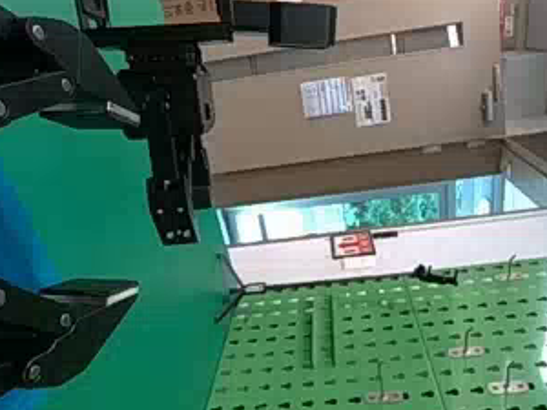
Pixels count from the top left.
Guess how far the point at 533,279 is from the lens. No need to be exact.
Depth: 102 centimeters.
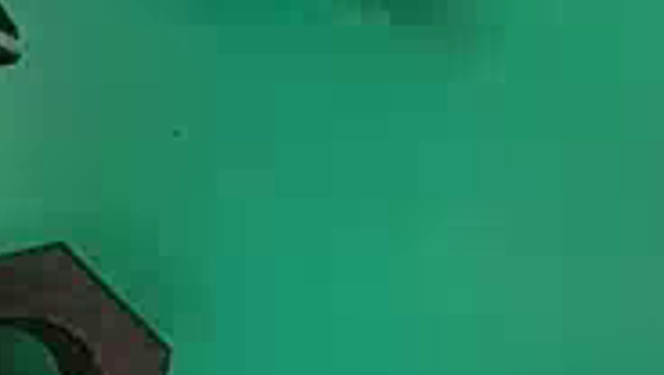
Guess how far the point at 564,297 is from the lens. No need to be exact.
Depth: 43 centimeters.
